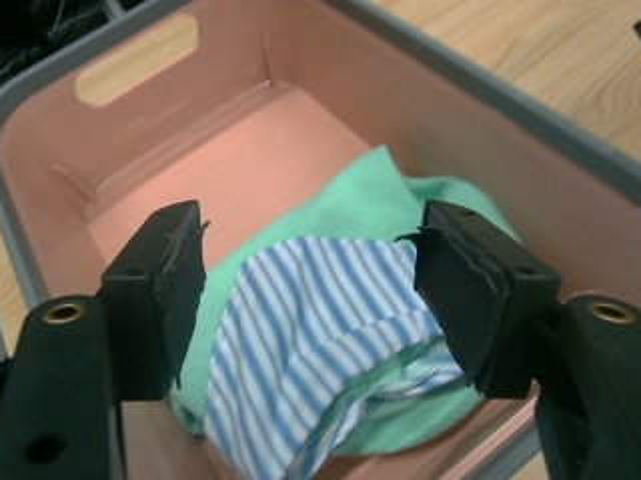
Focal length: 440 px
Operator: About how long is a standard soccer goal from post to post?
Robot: A full-size soccer goal is about 7.3 metres (24 feet) wide.
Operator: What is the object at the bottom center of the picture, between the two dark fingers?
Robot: It is a blue and white striped cloth.
Operator: From where this photo was taken, how far away is the striped cloth at <307, 339>?
Robot: 7.8 inches
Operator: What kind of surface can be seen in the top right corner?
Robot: A light wood-grain surface
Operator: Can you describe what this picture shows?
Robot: Two black gripper fingers are held over a pinkish bin with a grey rim, which contains a green cloth and a blue and white striped cloth.
